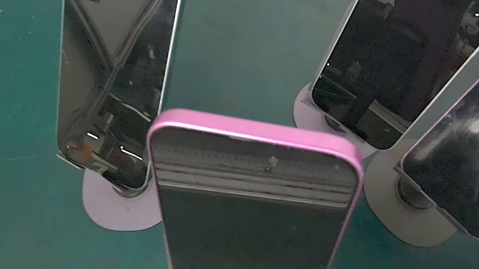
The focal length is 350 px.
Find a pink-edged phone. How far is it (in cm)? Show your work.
Pixel: (251, 248)
Opposite edges: (162, 213), (339, 244)
Size in the image = sqrt((339 - 162)^2 + (244 - 213)^2) = 180 px
Real size ≈ 6.8 cm
Depth = focal length * real size / size in the image = 350 * 6.8 / 180 = 13.2 cm
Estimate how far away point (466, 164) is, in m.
0.220
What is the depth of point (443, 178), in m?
0.227
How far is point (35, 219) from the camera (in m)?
0.296
